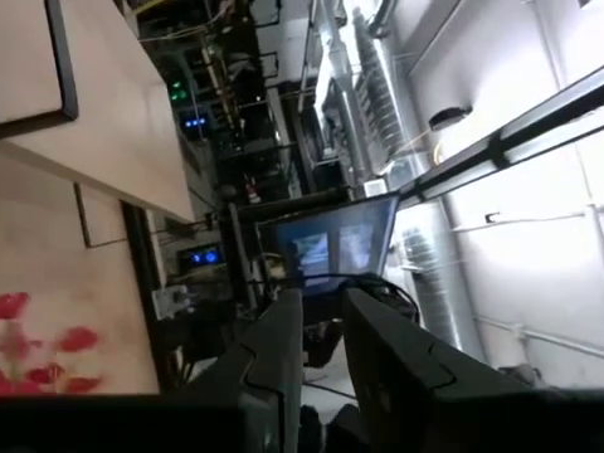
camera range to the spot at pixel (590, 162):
243.3 centimeters
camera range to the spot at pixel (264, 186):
451.5 centimeters
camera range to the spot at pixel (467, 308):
389.2 centimeters
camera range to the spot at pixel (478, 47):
325.5 centimeters
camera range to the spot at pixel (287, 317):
8.4 centimeters
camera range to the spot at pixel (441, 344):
7.4 centimeters
